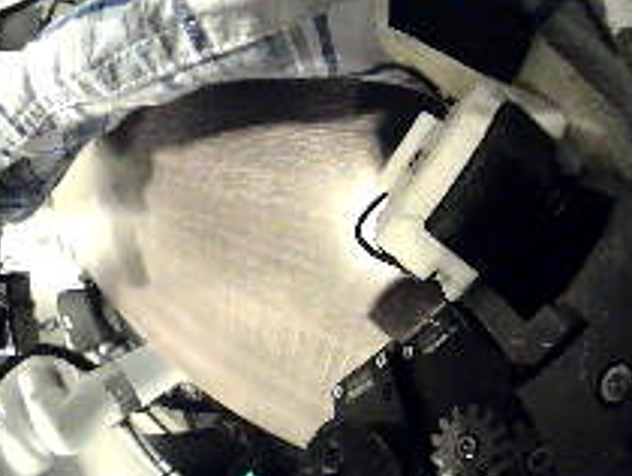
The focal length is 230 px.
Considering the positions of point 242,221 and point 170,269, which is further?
point 170,269

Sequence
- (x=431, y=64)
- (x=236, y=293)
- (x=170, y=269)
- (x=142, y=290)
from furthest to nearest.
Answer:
(x=142, y=290)
(x=170, y=269)
(x=236, y=293)
(x=431, y=64)

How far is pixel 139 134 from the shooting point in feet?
0.585

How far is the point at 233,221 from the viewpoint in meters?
0.143

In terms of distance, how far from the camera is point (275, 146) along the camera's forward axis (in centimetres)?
12.1

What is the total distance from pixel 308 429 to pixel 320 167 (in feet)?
0.666

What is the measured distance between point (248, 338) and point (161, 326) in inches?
5.72

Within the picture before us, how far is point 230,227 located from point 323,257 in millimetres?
68

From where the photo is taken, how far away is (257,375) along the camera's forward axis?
6.52 inches

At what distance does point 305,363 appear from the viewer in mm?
142

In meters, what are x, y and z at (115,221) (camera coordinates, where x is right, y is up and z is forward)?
(-0.255, 0.019, 0.229)

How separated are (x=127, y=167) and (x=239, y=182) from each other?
0.176 m

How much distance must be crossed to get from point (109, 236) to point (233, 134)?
270 mm

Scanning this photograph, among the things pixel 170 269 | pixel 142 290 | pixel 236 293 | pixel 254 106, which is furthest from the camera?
pixel 142 290

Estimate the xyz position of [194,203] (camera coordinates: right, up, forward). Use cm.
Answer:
(-9.1, 2.6, 15.7)

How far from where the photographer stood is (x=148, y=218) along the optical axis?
19.0 centimetres

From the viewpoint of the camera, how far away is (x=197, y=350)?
0.646 ft

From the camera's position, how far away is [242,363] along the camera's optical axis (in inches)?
6.69

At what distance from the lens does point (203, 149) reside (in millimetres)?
144

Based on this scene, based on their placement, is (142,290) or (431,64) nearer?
(431,64)

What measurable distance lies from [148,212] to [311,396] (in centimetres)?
21.5

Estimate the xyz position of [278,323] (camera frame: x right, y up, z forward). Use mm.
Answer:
(-25, -57, 144)

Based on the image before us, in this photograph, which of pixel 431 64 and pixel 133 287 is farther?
pixel 133 287
